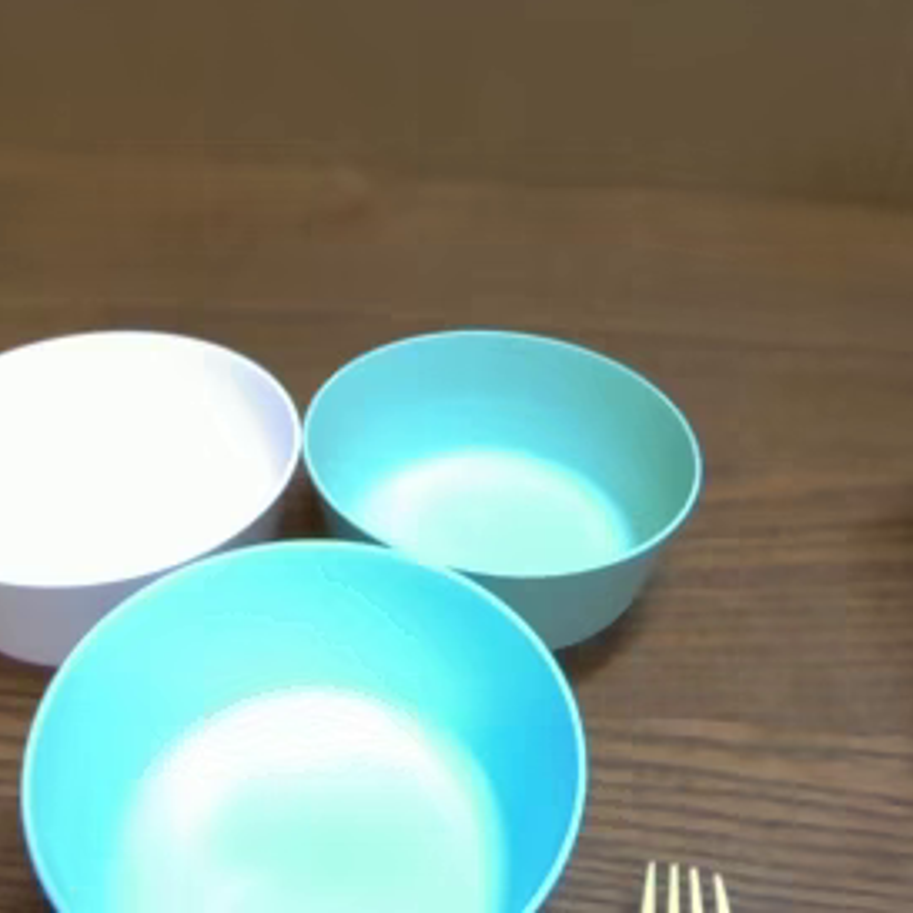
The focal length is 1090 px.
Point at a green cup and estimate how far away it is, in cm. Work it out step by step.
Location: (503, 456)
Endpoints: (339, 373), (661, 545)
Apparent span = sqrt((661 - 339)^2 + (545 - 373)^2) = 365 px
Actual span ≈ 11.7 cm
Depth = focal length * actual span / apparent span = 1090 * 11.7 / 365 = 34.9 cm
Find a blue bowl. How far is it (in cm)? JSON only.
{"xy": [309, 750], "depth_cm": 27.8}
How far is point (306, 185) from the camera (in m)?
0.60
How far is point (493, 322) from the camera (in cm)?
48.4
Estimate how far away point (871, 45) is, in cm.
56.8
